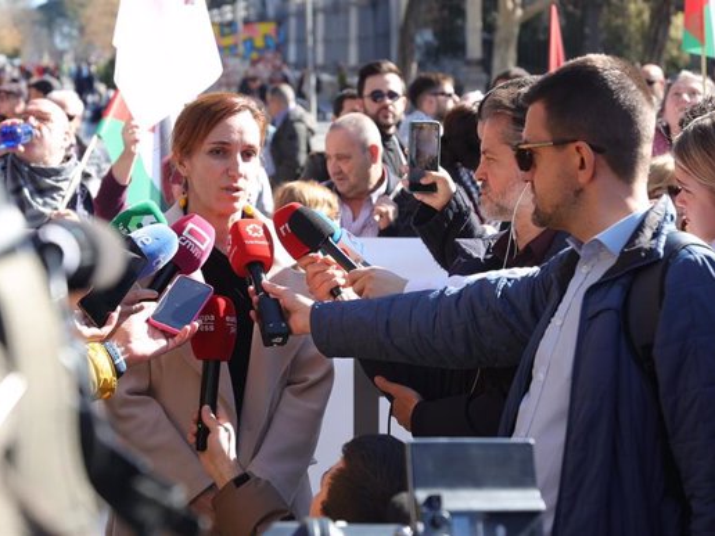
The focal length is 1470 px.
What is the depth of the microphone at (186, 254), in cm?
440.2
